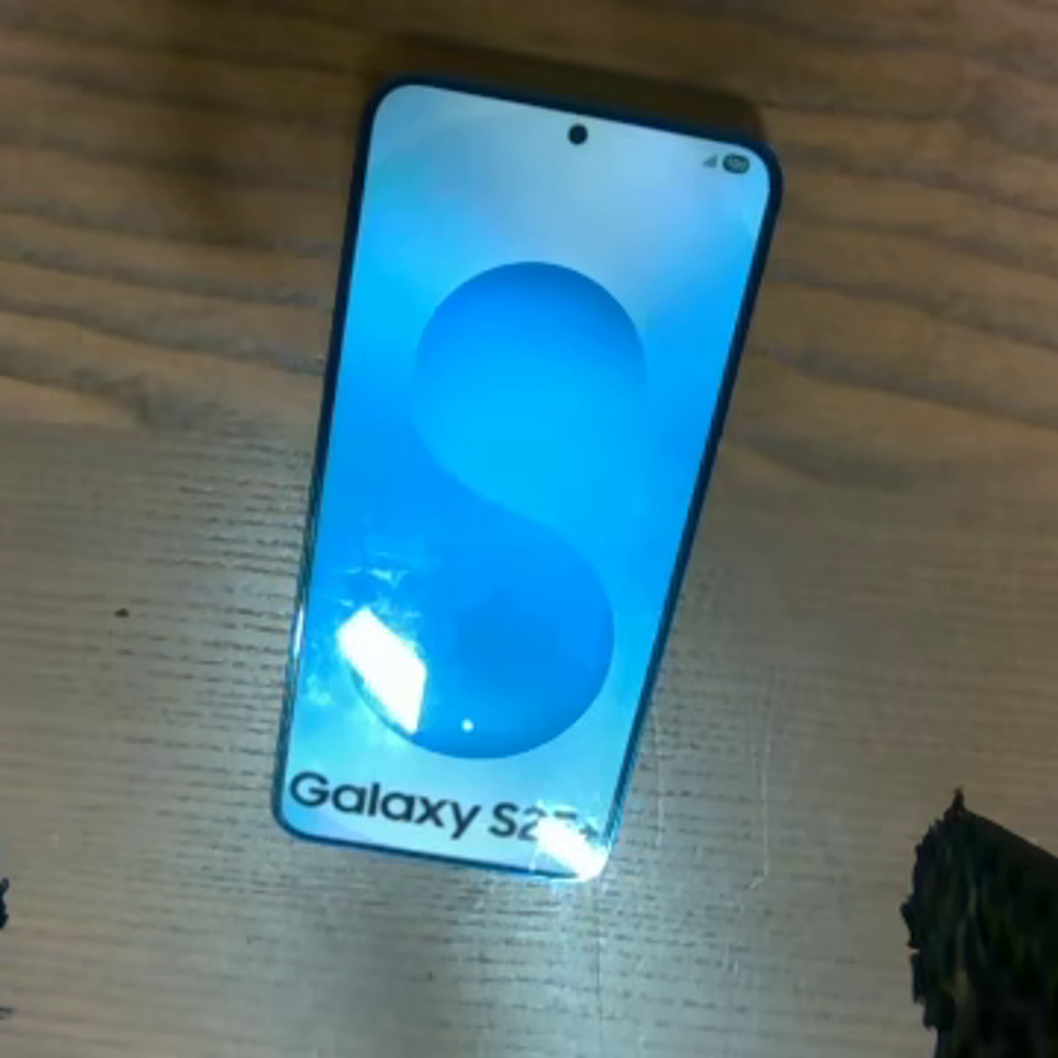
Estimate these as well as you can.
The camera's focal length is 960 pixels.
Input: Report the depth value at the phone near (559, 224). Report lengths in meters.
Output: Its depth is about 0.169 m.
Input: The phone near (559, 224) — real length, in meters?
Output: About 0.154 m.
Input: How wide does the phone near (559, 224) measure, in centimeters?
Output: 7.4 cm wide.
